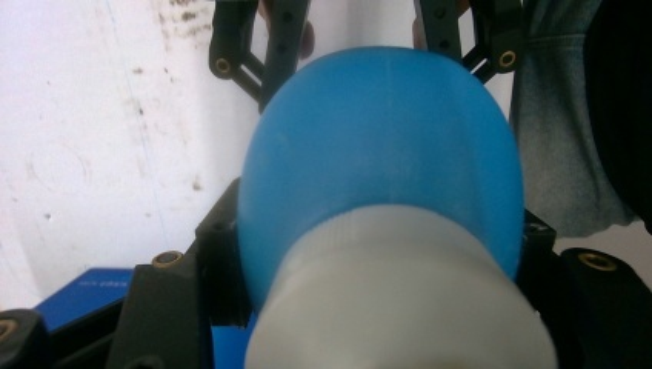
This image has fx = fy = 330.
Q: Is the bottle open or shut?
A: It looks shut, with its top still on.
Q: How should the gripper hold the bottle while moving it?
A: Grip it firmly by both sides of its body and keep it steady, without squeezing too hard.
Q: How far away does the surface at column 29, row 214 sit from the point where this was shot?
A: 315 millimeters.
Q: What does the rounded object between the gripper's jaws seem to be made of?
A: Smooth plastic
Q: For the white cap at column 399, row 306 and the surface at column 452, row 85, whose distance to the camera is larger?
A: The surface at column 452, row 85.
